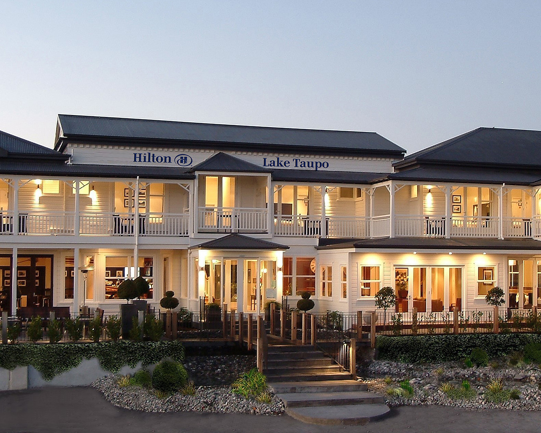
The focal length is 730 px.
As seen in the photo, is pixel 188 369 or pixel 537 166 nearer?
pixel 188 369

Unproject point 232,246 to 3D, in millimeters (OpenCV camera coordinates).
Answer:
(-1432, 1117, 27469)

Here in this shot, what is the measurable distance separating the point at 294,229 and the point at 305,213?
1.89 metres

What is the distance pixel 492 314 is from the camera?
93.7ft

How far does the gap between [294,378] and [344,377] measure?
4.86 ft

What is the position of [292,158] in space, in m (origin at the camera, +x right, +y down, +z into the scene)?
(1.01, -2.71, 34.09)

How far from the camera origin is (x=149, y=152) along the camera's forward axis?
1261 inches

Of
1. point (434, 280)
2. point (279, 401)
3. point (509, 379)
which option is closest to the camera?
point (279, 401)

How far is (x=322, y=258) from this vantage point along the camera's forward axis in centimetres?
3080

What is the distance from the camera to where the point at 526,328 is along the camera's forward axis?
87.1 feet

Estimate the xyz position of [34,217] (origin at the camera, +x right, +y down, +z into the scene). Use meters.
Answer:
(-9.29, 0.02, 28.94)

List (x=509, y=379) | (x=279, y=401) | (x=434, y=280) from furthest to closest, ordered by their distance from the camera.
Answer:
(x=434, y=280), (x=509, y=379), (x=279, y=401)

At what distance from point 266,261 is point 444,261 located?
7.07 metres

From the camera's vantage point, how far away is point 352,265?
1107 inches

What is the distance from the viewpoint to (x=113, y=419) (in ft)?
57.7

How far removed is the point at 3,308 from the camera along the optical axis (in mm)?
29844

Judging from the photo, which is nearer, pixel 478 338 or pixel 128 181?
pixel 478 338

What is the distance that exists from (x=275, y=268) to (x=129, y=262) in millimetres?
6220

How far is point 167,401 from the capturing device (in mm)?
18906

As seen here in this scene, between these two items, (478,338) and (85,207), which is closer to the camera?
(478,338)

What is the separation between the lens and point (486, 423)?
698 inches

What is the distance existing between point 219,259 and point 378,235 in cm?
731

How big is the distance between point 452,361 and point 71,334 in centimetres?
1237
